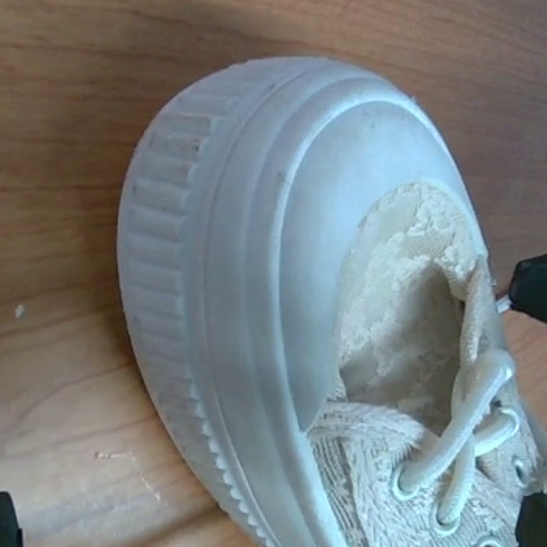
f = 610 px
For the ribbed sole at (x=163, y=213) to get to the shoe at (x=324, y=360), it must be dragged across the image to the right.
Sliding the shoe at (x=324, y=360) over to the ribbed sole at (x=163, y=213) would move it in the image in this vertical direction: up.
